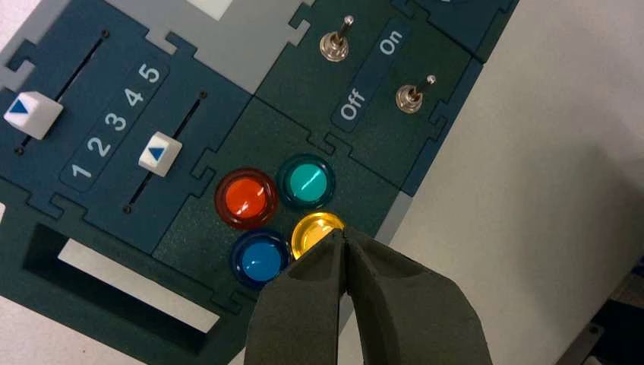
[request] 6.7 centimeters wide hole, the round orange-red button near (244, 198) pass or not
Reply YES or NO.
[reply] YES
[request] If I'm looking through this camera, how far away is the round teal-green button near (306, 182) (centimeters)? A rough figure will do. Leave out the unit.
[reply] 17
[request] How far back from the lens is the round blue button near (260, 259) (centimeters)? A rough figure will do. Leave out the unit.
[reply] 17
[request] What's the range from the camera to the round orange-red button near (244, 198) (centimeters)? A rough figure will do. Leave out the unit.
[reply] 17
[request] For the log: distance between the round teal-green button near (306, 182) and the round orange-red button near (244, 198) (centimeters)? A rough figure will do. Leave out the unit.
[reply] 3
